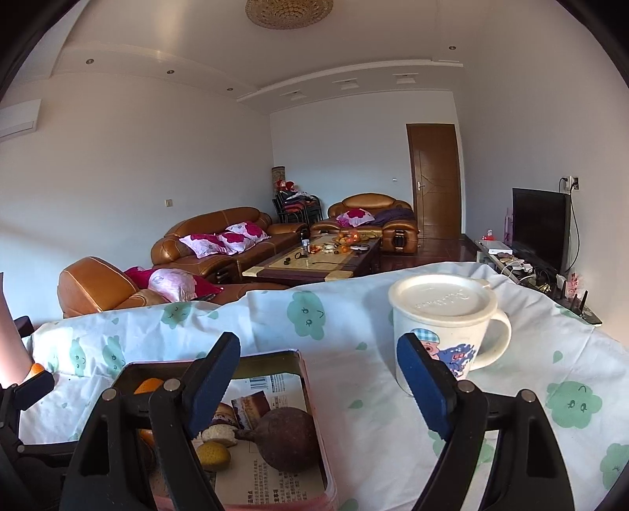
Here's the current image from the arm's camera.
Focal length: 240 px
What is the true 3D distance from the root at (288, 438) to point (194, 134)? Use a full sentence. The vector from the root at (288, 438) to point (194, 134) has a length of 358 cm.
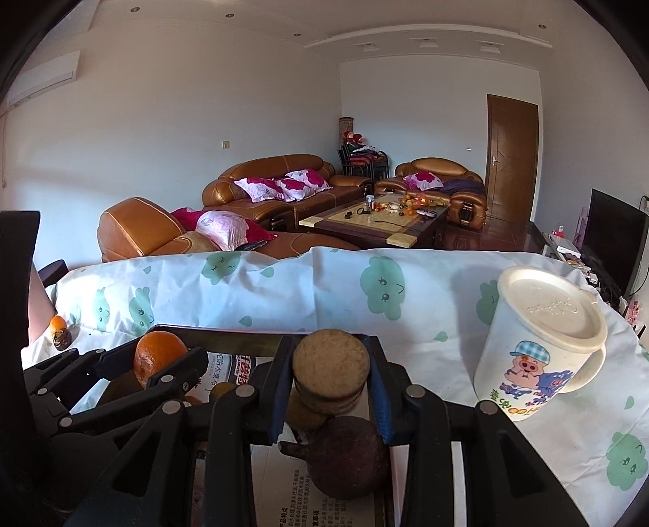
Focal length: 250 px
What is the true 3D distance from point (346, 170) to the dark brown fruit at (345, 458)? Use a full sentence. The vector from point (346, 170) to the dark brown fruit at (345, 458) has a length of 415 cm.
